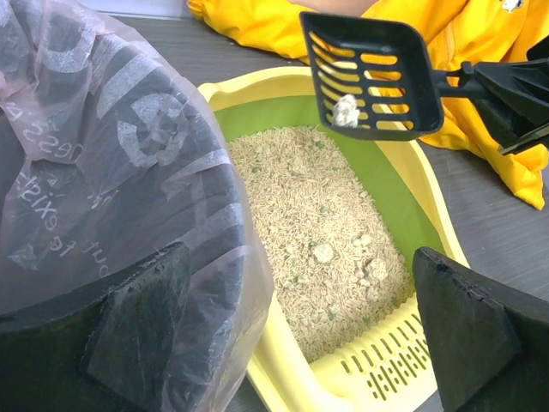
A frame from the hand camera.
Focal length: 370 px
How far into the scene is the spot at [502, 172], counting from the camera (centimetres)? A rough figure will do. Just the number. 61
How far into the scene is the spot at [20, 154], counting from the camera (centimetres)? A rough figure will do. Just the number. 20
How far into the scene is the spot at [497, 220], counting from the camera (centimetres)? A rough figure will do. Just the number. 59
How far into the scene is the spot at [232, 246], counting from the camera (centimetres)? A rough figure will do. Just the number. 15
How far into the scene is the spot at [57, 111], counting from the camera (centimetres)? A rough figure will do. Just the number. 18
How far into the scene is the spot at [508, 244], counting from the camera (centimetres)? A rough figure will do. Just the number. 57
